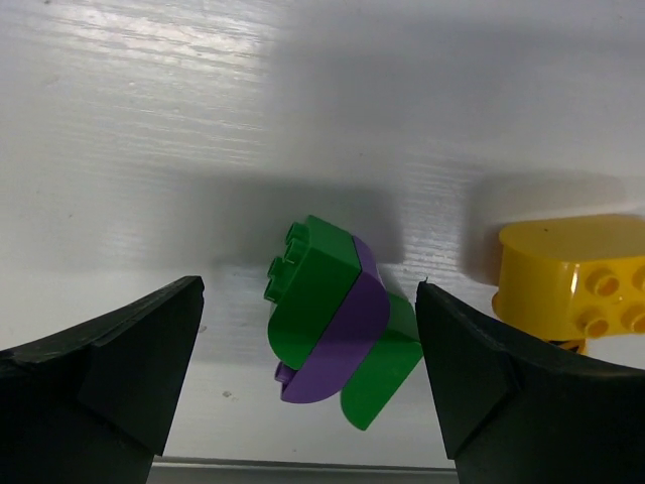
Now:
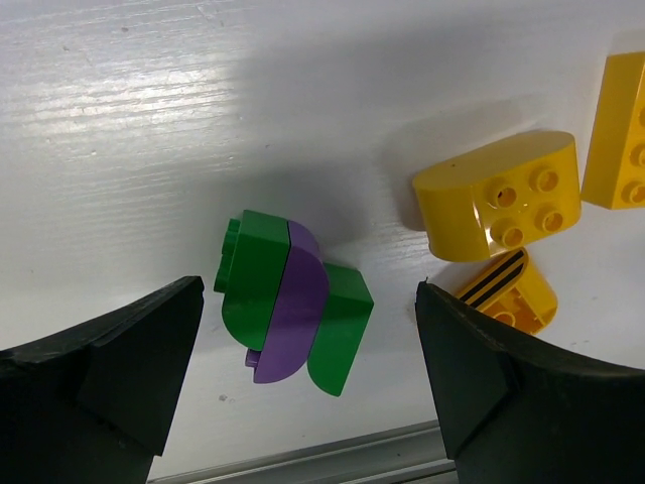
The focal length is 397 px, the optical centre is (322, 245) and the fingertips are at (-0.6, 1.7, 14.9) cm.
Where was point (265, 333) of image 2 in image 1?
[308, 353]
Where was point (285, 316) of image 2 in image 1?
[334, 340]
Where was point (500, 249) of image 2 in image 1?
[577, 335]
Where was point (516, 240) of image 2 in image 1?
[598, 331]
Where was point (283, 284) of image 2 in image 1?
[342, 308]
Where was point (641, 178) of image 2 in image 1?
out of view
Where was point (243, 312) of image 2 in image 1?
[291, 327]
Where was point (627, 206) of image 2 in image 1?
out of view
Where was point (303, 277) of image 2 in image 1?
[364, 304]
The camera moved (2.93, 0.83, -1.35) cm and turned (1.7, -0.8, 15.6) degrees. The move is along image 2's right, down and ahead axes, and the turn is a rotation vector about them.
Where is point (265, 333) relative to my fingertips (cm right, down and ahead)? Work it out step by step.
In image 1: (308, 353)
Lens distortion: small
With the camera's turn undone = (308, 353) rotated by (-1.7, 0.8, -15.6) degrees = (345, 365)
Parallax in x = 345 - 265 = 80 px
Pixels from centre = 345 - 322 = 23 px
Depth = (focal length * move right - pixels from centre * move ahead) / parallax = (397 * 2.93 - 23 * (-1.35)) / 80 = (1163.21 - (-31.05)) / 80 = 1194.26 / 80 = 14.9 cm
Right of the camera = (x - centre x) * depth / focal length = (265 - 322) * 14.9 / 397 = -2.1 cm
Down from the camera = (y - centre y) * depth / focal length = (333 - 245) * 14.9 / 397 = 3.3 cm
From the fingertips = (right, down, depth) - fingertips = (-2.1, 3.3, 14.9) - (-0.6, 1.7, 14.9) = (-1.5, 1.6, 0.0) cm
If I closed now, would that point be between the fingertips? maybe
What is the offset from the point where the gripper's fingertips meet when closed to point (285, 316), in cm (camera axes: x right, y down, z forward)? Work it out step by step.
In image 1: (334, 340)
Lens distortion: small
With the camera's turn undone = (334, 340) rotated by (-1.7, 0.8, -15.6) degrees = (367, 345)
Parallax in x = 367 - 285 = 82 px
Pixels from centre = 367 - 322 = 45 px
Depth = (focal length * move right - pixels from centre * move ahead) / parallax = (397 * 2.93 - 45 * (-1.35)) / 82 = (1163.21 - (-60.75)) / 82 = 1223.96 / 82 = 14.9 cm
Right of the camera = (x - centre x) * depth / focal length = (285 - 322) * 14.9 / 397 = -1.4 cm
Down from the camera = (y - centre y) * depth / focal length = (316 - 245) * 14.9 / 397 = 2.7 cm
From the fingertips = (right, down, depth) - fingertips = (-1.4, 2.7, 14.9) - (-0.6, 1.7, 14.9) = (-0.8, 1.0, 0.0) cm
If I closed now, would that point be between the fingertips? yes
